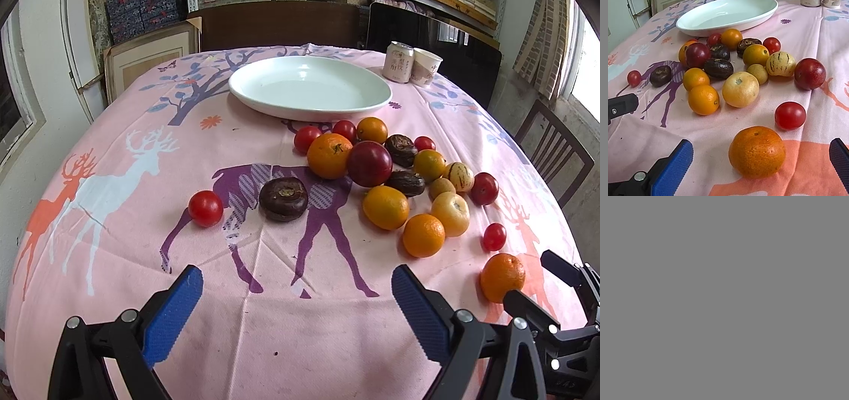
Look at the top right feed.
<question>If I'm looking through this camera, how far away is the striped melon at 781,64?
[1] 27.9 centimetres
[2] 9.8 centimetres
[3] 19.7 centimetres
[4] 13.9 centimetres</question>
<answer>[3]</answer>
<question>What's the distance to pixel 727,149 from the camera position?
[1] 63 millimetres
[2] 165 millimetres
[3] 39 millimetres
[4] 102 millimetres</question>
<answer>[2]</answer>
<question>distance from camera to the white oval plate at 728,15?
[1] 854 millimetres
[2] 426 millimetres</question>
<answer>[2]</answer>
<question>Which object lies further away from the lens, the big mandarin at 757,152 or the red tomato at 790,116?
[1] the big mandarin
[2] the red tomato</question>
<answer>[2]</answer>
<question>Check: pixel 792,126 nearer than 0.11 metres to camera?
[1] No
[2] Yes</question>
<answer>[1]</answer>
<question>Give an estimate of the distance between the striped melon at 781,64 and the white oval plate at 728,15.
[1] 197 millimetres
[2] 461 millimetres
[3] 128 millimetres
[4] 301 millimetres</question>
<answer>[4]</answer>
